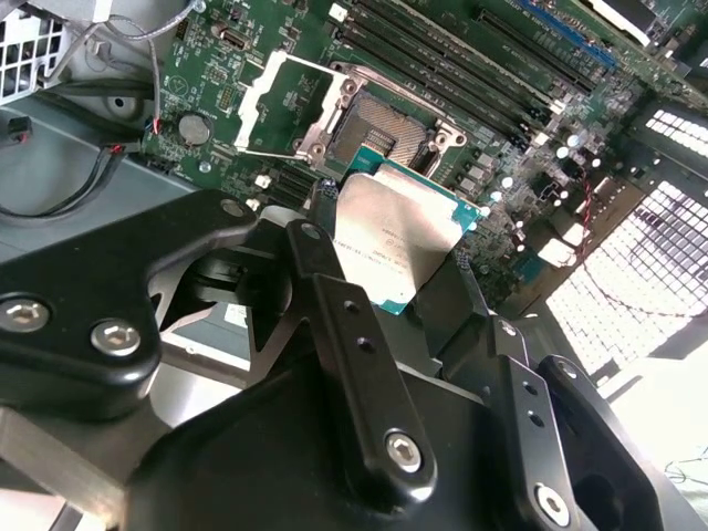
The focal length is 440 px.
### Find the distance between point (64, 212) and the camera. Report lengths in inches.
9.0 in.

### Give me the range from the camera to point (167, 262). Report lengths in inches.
3.3 in.

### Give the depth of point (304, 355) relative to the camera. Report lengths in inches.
3.5 in.

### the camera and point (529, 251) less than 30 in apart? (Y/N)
Y.

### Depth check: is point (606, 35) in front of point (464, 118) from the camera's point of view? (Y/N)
Y.

